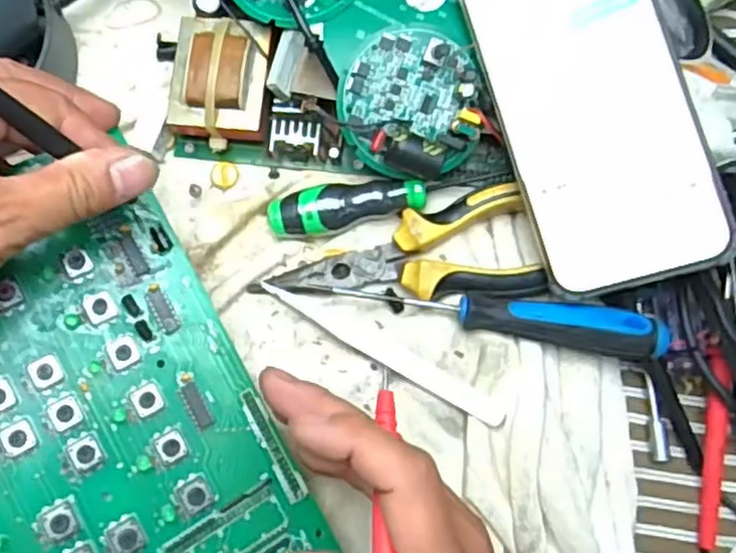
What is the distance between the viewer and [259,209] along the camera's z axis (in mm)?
363

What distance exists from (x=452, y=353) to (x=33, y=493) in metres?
0.189

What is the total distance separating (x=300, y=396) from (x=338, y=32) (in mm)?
173

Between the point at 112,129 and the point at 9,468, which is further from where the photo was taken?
the point at 112,129

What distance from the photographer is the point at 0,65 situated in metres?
0.273

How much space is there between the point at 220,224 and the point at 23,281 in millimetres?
100

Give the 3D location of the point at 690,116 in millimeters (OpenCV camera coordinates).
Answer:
(136, -68, 312)

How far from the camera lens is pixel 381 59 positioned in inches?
13.18

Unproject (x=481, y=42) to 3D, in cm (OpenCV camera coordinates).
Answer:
(5.3, -10.9, 33.5)

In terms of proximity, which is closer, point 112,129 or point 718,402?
point 112,129

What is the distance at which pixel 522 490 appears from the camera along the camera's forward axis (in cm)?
32.9

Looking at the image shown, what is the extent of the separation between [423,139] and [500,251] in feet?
0.239

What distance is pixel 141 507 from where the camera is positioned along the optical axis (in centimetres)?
29.3

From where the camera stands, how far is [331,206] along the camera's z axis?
35.2cm

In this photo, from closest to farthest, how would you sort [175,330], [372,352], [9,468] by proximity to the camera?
1. [9,468]
2. [175,330]
3. [372,352]

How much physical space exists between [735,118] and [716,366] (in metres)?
0.115

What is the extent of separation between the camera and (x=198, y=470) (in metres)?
0.304

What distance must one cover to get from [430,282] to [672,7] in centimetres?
19.7

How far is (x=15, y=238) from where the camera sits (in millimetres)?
239

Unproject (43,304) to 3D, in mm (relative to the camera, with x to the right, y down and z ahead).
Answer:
(-134, 11, 294)

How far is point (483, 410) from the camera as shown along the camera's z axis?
340mm

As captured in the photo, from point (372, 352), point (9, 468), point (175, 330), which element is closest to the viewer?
point (9, 468)
